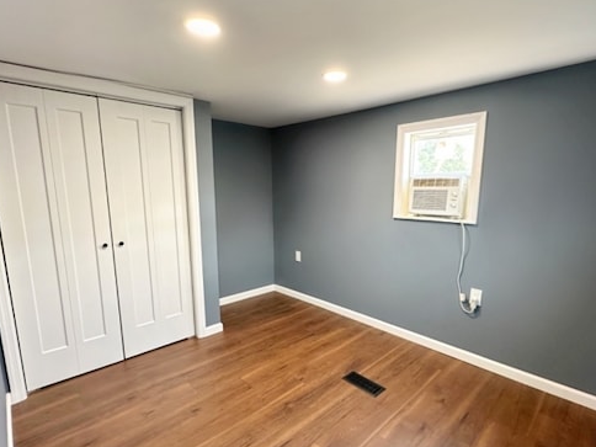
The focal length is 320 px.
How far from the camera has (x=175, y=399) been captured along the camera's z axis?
2.08 metres

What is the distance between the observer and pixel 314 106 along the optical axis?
3.02 m

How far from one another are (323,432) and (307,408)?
219mm

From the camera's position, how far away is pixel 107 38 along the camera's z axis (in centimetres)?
167

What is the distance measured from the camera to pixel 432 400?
2047 millimetres

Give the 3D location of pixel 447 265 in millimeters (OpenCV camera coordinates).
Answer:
(1237, 355, 2598)

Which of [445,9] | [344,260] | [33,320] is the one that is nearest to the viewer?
[445,9]

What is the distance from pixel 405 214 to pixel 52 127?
277 cm

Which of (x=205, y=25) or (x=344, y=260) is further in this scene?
(x=344, y=260)

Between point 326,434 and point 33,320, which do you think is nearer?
point 326,434

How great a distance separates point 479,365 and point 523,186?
139cm

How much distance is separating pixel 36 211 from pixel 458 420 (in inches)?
119

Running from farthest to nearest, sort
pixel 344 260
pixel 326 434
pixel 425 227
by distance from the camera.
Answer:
pixel 344 260 → pixel 425 227 → pixel 326 434

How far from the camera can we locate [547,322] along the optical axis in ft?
6.91

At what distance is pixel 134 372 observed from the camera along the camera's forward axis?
2.41 m

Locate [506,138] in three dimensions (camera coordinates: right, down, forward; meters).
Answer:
(1.47, -0.59, 2.26)

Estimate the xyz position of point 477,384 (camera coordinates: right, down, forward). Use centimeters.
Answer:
(129, 117, 221)

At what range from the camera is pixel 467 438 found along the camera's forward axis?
1728mm

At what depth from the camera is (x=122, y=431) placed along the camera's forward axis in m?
1.82

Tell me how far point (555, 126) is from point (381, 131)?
1.32 meters

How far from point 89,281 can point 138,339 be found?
2.08 ft

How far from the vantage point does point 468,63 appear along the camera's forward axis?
197 centimetres

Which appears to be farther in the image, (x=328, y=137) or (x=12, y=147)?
(x=328, y=137)
